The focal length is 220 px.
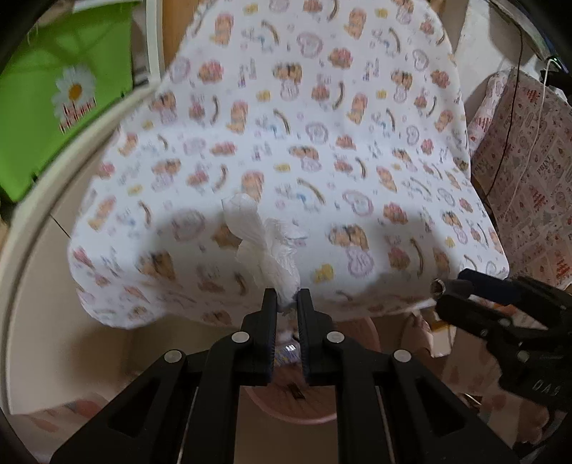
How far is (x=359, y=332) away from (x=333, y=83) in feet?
1.36

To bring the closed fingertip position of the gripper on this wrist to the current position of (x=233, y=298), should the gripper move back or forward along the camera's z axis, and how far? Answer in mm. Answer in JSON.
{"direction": "forward", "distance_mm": 57}

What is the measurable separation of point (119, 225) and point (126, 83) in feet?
1.40

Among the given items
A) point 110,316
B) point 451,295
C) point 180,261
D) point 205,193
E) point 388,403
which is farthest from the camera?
point 110,316

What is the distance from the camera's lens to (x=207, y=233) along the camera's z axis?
0.18m

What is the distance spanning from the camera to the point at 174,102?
0.710 ft

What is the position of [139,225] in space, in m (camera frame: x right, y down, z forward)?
(-0.134, -0.012, 0.172)

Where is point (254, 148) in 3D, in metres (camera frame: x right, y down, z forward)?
(-0.037, -0.111, 0.253)

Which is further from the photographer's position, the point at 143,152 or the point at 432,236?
the point at 143,152

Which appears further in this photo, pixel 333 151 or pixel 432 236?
pixel 333 151

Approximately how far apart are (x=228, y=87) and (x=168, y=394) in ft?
0.99

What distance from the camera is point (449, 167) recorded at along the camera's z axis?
1.023ft

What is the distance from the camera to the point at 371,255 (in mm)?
180

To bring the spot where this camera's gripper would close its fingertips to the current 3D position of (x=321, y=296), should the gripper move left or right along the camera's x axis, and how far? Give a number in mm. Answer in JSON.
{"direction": "right", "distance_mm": 32}

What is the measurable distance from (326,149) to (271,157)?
3.13 inches

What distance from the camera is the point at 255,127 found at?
0.27 meters

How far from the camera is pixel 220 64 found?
199 mm

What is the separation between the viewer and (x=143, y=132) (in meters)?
0.24

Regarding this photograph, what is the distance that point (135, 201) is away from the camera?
0.19m

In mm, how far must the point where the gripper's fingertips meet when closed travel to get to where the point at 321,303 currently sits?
74

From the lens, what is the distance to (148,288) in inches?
7.27

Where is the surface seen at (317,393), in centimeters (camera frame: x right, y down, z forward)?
(7.1, 33.7, 38.7)

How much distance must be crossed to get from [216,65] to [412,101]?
284 millimetres

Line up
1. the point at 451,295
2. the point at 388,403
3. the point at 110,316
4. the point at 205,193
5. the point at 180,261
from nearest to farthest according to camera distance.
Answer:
1. the point at 388,403
2. the point at 451,295
3. the point at 180,261
4. the point at 205,193
5. the point at 110,316

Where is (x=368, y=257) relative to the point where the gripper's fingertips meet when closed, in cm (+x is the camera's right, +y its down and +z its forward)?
(7.2, -1.9, 4.8)

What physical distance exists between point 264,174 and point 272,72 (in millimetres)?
144

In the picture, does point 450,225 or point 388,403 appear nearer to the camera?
point 388,403
